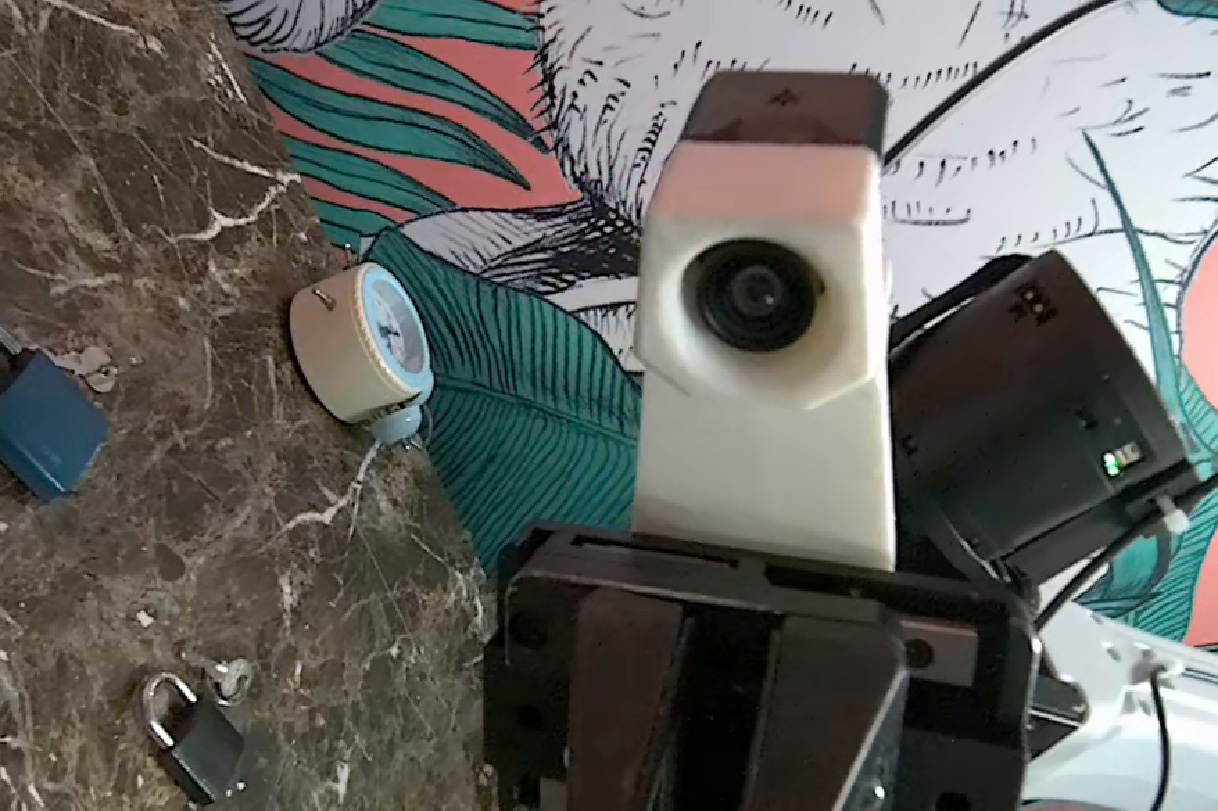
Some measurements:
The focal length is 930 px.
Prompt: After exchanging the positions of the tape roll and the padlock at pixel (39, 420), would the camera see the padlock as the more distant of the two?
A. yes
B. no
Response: A.

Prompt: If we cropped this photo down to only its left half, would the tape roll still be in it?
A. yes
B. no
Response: A.

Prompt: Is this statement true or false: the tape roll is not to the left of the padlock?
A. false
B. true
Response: B.

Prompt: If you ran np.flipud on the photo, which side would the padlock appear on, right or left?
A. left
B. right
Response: A.

